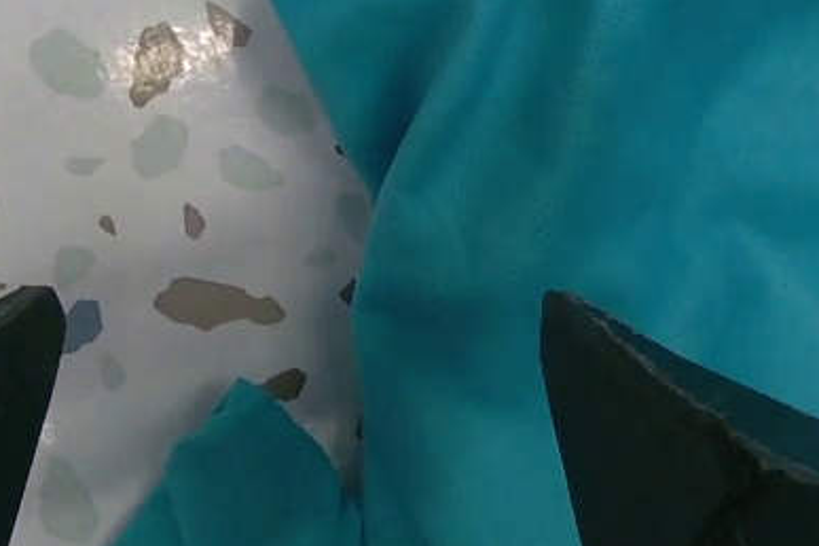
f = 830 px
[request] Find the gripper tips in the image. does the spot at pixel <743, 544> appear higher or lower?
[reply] Lower.
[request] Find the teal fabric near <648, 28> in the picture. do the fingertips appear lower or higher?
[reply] Lower.
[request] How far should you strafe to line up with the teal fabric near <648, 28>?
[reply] Right: 72 mm.
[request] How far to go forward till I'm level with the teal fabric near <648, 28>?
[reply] 54 mm.
